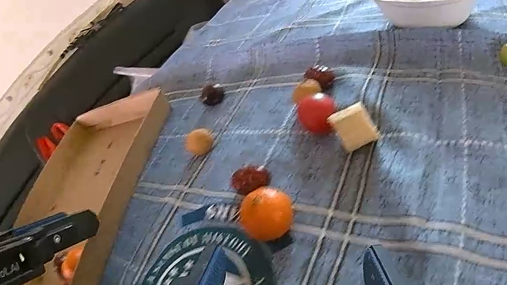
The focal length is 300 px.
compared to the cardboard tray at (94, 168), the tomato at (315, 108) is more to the right in this shot.
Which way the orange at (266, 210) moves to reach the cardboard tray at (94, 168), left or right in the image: left.
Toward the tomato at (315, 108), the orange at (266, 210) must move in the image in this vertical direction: up.
